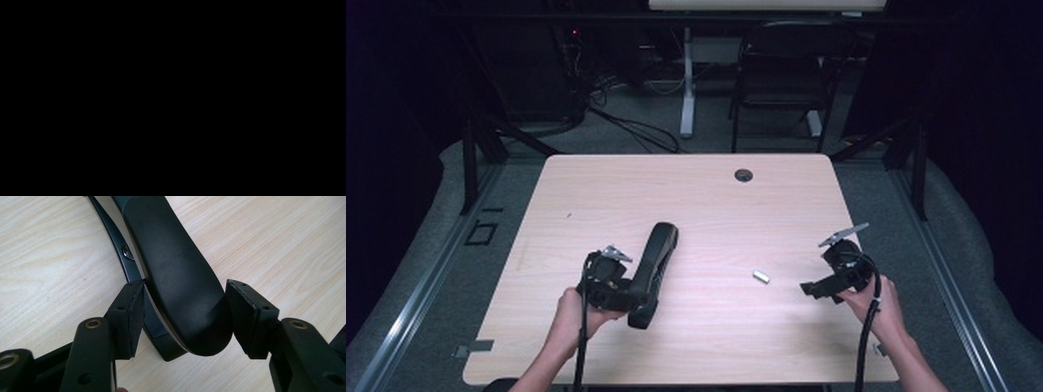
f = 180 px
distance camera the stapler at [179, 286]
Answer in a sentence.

The distance from the camera to the stapler at [179, 286] is 9.6 cm.

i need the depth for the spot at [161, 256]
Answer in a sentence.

From where the picture was taken, the spot at [161, 256] is about 10.2 cm away.

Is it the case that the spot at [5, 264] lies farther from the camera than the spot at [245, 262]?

No

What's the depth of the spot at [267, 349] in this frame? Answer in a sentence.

From the lens, the spot at [267, 349] is about 8.1 cm away.

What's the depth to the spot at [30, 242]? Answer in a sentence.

In this image, the depth of the spot at [30, 242] is roughly 17.0 cm.

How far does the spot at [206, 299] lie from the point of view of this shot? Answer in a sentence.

Looking through the camera, the spot at [206, 299] is about 9.5 cm away.

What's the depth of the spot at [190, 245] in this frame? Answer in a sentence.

The spot at [190, 245] appears at a camera distance of 10.6 cm.

